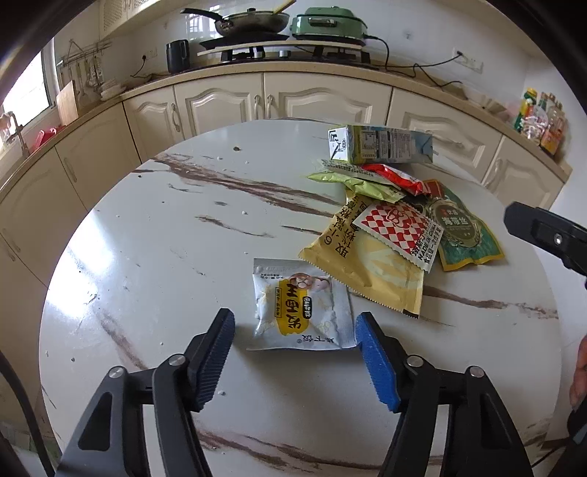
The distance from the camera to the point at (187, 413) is 5 cm.
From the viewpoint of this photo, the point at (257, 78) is 58 cm away.
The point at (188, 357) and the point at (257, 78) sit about 81 cm from each other.
